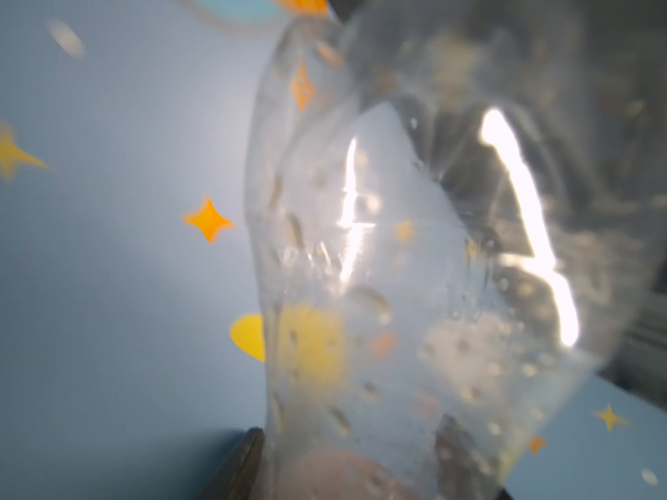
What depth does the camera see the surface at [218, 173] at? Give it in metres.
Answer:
The camera is 0.358 metres from the surface at [218, 173].
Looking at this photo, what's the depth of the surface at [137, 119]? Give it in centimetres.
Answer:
31.6 centimetres.
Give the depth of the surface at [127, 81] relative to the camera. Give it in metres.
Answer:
It's 0.305 metres away.
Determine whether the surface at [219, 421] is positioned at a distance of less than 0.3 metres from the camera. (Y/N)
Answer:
N
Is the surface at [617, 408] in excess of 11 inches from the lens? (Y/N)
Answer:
Y
